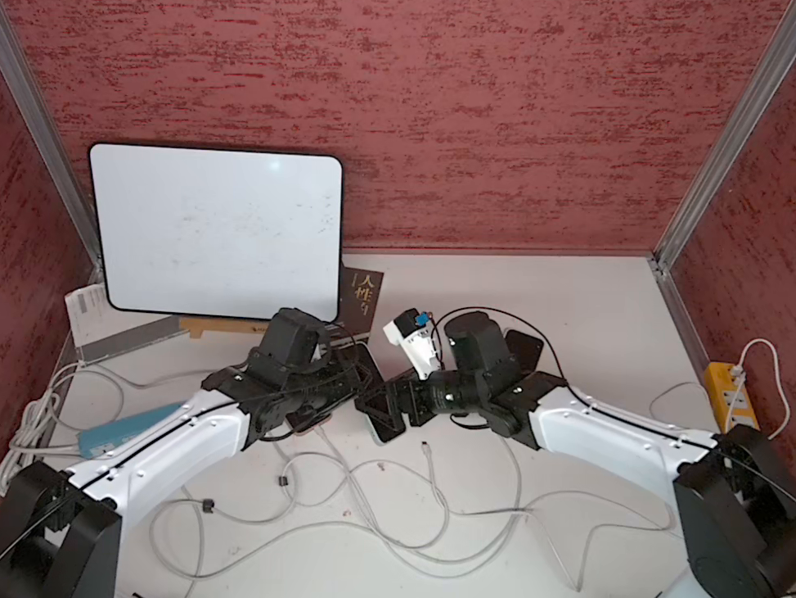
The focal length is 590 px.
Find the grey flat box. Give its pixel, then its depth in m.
(102, 334), 1.086 m
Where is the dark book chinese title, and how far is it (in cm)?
(361, 287), 116.0 cm
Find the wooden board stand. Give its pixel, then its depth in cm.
(196, 327), 108.8 cm
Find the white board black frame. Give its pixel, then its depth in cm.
(183, 230), 100.7 cm
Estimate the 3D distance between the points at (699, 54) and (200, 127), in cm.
83.2
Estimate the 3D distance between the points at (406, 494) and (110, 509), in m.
0.55
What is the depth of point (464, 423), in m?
0.80
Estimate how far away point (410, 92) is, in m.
0.99
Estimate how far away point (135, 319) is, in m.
1.10
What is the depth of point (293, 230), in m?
0.99
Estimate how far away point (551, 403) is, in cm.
63.1
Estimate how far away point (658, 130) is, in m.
1.05
